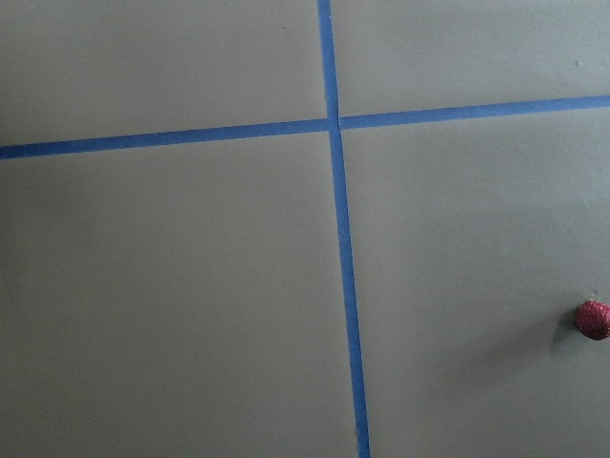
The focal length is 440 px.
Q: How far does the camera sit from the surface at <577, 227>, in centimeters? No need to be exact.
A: around 37 centimeters
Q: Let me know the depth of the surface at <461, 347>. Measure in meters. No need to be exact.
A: around 0.36 meters
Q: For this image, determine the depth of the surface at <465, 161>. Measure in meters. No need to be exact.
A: around 0.36 meters
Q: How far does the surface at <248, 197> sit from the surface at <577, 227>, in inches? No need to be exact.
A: around 11 inches
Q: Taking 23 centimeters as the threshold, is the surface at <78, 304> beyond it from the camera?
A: yes
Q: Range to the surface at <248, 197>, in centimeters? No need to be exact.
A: around 35 centimeters
